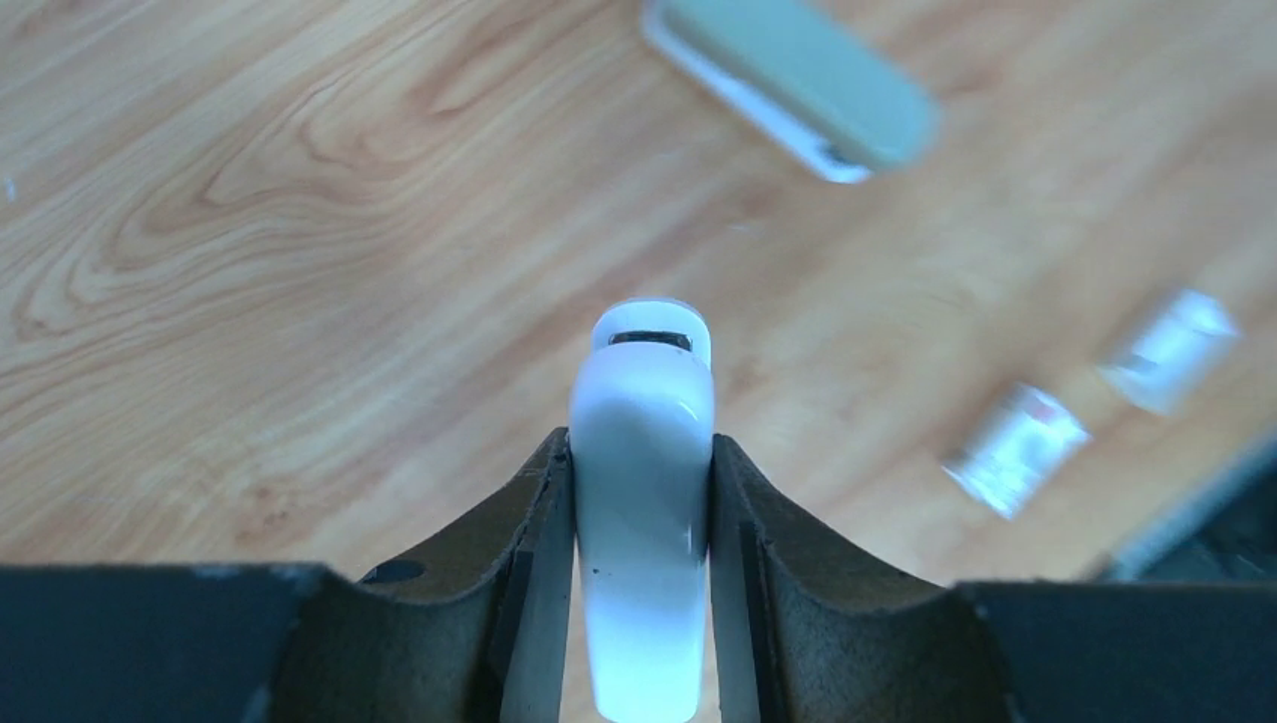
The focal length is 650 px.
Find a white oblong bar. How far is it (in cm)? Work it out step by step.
Location: (1167, 354)
Endpoints: (1128, 397), (1219, 301)
Apparent size = √((1219 − 1128)² + (397 − 301)²) = 132 px
True size ≈ 5.9 cm
Distance from the camera = focal length × true size ÷ apparent size = 650 × 5.9 ÷ 132 = 29.1 cm
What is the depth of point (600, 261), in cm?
25.6
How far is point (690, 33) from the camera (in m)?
0.217
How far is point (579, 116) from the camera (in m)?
0.244
